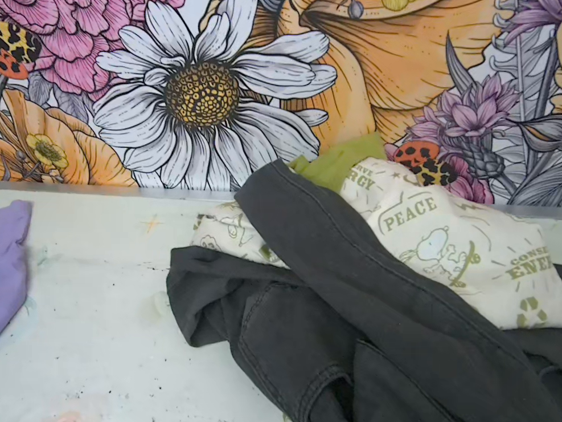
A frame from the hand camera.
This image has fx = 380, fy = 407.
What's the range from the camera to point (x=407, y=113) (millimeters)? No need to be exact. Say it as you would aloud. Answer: Four hundred eighty-nine millimetres.
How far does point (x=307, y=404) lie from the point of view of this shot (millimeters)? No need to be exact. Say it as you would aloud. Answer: Two hundred thirty-seven millimetres.
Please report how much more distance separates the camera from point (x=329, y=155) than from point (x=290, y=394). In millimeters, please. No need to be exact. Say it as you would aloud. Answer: Two hundred six millimetres.
